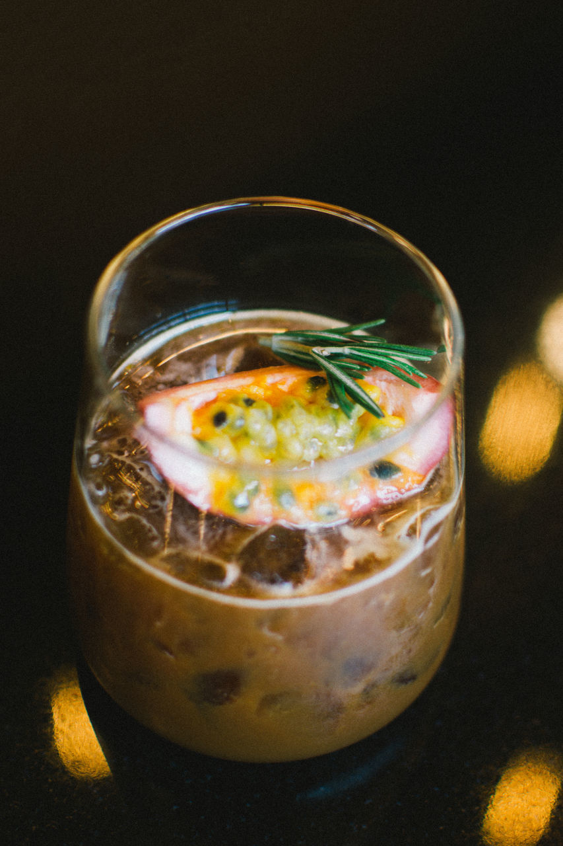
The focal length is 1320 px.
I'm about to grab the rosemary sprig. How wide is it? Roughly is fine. 19mm
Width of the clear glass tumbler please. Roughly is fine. 81mm
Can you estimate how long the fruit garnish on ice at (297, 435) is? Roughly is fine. 60mm
